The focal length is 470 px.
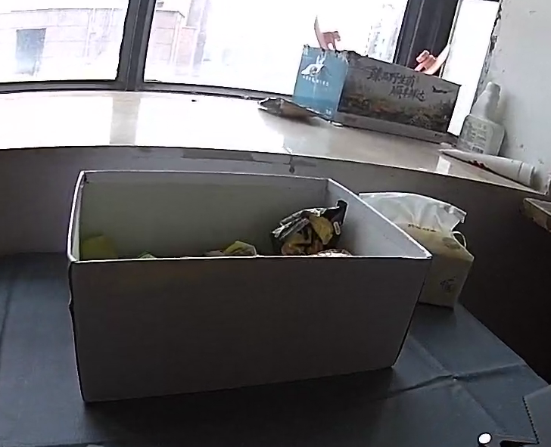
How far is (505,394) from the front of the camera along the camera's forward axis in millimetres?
408

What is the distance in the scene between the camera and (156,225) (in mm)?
496

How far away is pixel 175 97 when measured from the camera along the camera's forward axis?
37.96 inches

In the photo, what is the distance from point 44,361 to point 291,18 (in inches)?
40.11

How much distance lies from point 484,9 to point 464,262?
0.85m

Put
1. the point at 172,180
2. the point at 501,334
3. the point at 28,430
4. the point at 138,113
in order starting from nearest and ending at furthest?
the point at 28,430
the point at 172,180
the point at 138,113
the point at 501,334

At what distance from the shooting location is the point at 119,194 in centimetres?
47.1

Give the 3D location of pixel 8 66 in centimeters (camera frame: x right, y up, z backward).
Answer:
(-61.8, 39.2, -91.8)

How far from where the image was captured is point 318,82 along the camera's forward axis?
101.6 centimetres

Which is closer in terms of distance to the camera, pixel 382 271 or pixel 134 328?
pixel 134 328

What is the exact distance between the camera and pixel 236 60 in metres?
1.12

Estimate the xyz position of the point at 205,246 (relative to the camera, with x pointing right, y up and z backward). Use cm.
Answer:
(-7.9, -2.5, -52.4)

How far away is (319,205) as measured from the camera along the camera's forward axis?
561 millimetres

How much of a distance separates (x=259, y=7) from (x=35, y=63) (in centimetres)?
54.5

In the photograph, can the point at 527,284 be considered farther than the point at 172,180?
Yes

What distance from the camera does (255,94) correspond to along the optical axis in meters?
1.14

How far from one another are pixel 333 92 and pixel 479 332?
0.61 m

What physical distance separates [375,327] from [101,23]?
0.94 m

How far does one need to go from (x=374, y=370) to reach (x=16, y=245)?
444mm

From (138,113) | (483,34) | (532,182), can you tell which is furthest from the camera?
(483,34)

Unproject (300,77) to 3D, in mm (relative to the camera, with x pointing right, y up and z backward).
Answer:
(54, 359, -1100)

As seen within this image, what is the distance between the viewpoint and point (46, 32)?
92.4 centimetres

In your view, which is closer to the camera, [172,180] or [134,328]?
[134,328]
